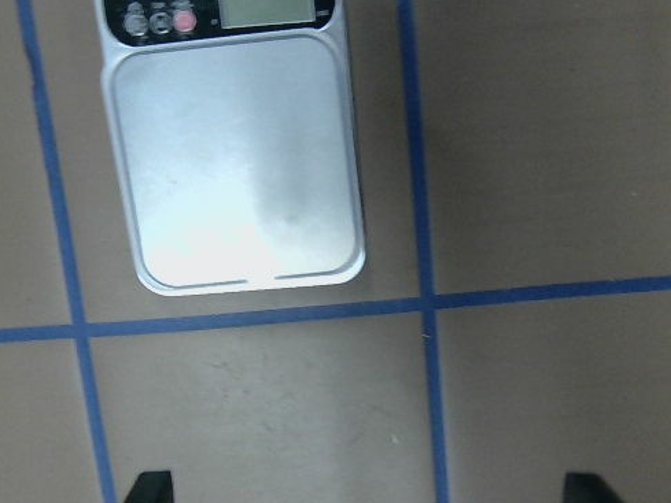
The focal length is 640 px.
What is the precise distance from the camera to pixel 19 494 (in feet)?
1.49

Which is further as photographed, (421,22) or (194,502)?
(194,502)

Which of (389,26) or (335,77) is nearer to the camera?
(335,77)

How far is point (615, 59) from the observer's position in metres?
0.42

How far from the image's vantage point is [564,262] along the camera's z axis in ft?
1.45

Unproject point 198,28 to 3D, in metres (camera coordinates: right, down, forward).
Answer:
(-0.080, -0.131, 0.378)

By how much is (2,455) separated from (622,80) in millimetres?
497

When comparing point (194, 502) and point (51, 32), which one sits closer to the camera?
point (51, 32)

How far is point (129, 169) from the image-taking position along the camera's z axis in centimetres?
38.3

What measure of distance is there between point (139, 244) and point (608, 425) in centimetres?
34.9

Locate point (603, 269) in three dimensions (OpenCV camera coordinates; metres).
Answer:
(0.182, 0.012, 0.444)

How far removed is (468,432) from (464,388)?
0.03 metres

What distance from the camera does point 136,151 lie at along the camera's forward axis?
0.38m

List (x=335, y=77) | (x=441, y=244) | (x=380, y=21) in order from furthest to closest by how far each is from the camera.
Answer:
(x=441, y=244)
(x=380, y=21)
(x=335, y=77)

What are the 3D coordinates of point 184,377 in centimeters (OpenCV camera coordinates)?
(-10.6, 8.9, 44.4)

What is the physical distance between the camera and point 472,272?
0.44 metres

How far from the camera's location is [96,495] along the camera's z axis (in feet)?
1.50

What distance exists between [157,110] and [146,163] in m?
0.03

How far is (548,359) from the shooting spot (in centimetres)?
45.3

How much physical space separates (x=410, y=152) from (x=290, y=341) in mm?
152

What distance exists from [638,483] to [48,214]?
0.46 m

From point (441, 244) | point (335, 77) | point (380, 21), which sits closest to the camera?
point (335, 77)

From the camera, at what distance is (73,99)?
409mm
